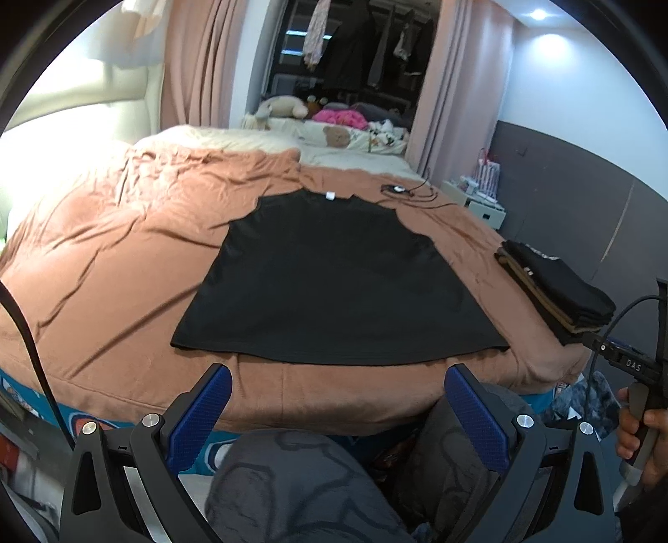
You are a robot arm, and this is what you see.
[request] From this vantage point, how far off is the bed at (125, 259)? Answer in centimeters. Number only.
[reply] 36.1
[request] How far does the black shirt at (334, 275) sit from the surface at (164, 264)? Answer in centimeters. Number only.
[reply] 30.2
[request] Find the white neck label. Give the pixel, then the depth in centimeters.
[reply] (330, 195), 74.0 cm
